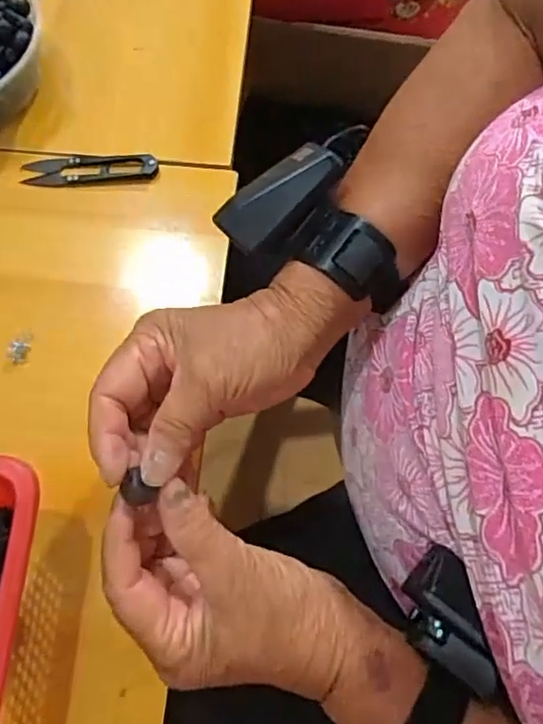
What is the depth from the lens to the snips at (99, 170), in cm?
43.7
